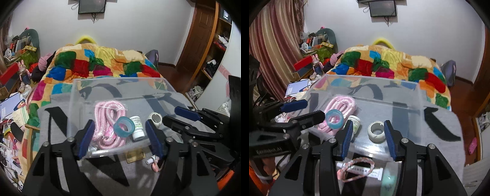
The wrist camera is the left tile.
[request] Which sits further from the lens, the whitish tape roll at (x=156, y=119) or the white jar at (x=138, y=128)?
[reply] the whitish tape roll
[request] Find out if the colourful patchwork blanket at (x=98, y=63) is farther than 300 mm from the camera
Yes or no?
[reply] yes
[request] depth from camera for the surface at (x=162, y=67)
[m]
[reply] about 2.033 m
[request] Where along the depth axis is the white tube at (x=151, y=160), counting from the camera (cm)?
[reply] about 15.0 cm
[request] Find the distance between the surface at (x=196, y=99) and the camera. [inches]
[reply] about 44.3 in
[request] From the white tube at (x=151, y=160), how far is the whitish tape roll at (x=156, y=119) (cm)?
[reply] about 9.9 cm
